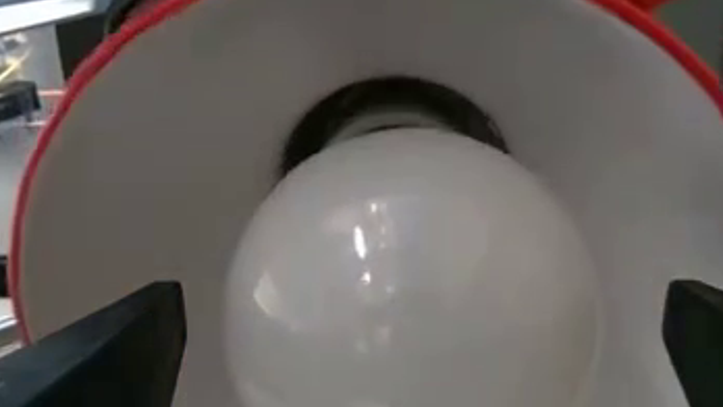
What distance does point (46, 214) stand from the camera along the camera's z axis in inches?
4.57

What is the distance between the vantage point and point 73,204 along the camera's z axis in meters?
0.12

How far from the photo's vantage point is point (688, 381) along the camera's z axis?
0.10m

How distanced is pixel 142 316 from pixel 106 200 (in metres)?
0.04

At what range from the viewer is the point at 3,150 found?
2882 millimetres

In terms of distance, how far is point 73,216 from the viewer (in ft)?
0.39

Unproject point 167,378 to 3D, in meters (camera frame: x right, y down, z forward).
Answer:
(-0.029, 0.026, 0.099)

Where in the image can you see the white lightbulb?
(406, 327)

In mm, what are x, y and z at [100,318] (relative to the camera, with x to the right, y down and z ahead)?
(-35, 15, 90)

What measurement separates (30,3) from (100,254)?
1948mm

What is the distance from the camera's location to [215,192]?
0.14 metres

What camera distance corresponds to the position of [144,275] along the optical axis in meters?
0.14

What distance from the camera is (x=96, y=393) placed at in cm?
7.9
